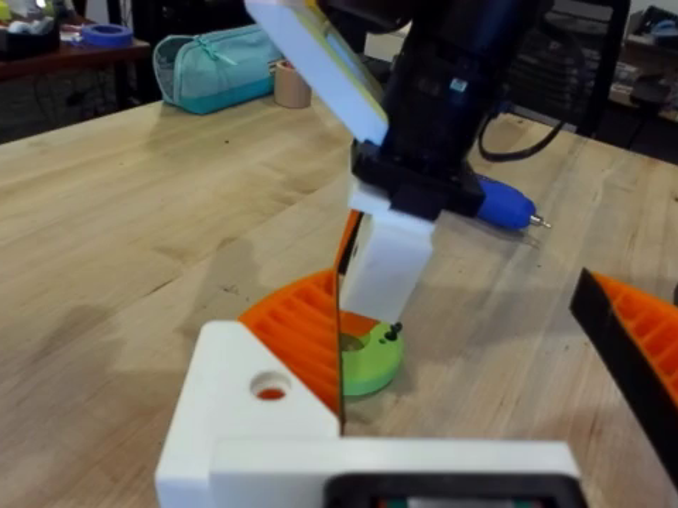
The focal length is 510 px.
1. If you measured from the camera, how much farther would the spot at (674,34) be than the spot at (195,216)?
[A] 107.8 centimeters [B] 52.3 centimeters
A
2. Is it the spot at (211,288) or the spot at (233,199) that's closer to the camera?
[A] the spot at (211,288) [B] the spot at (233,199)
A
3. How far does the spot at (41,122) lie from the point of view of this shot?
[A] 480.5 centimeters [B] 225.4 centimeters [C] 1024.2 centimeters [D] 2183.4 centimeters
B
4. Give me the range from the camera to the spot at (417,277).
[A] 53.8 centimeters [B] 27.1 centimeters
B
